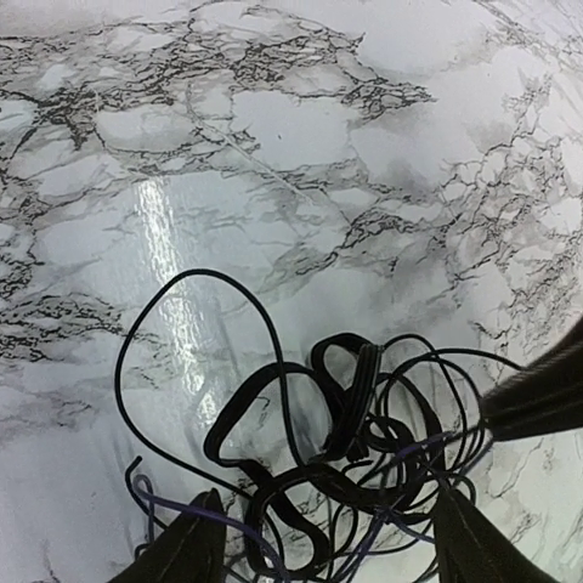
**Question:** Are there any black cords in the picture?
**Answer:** Yes, several black ones.

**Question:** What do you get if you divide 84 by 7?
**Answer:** It's 12.

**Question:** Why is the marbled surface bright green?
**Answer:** The marbled surface isn't green; it's white and grey with dark veins.

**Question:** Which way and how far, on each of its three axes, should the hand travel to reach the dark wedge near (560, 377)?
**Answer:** 5.3 centimeters right, 3.7 centimeters up and 0.6 centimeters forward

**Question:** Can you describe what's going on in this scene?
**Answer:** A tangle of black and purplish cords lies on a white surface with dark, marble-like veining. Dark gripper parts reach in at the bottom and right edges, and a streak of light reflects off the shiny surface.

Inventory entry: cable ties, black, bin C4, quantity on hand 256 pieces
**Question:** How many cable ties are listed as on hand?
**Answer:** 256 pieces

